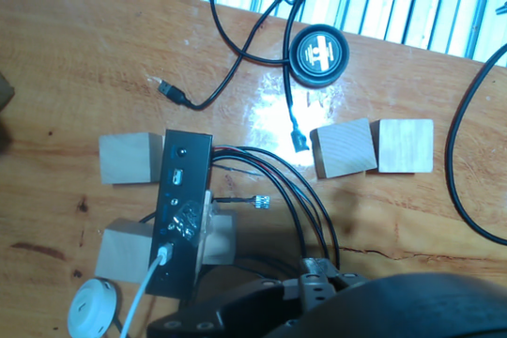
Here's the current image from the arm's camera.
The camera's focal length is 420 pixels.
**Question:** What's the minimum gripper opening that fits around the black puck at (319, 52)? (Unit: mm) Return JSON.
**Answer:** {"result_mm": 59}

